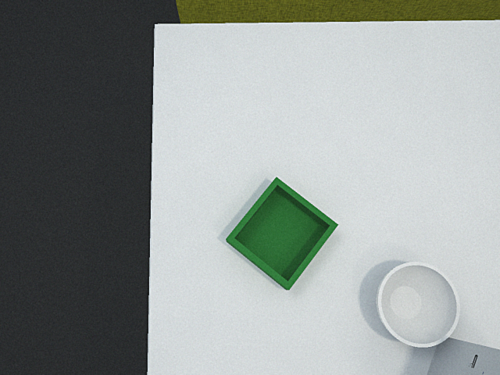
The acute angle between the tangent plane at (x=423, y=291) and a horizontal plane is 40 degrees.
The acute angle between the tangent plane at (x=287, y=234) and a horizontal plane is 0 degrees.
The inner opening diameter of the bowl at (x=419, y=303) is 8.0 centimetres.
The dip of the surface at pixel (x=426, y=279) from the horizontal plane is 54 degrees.
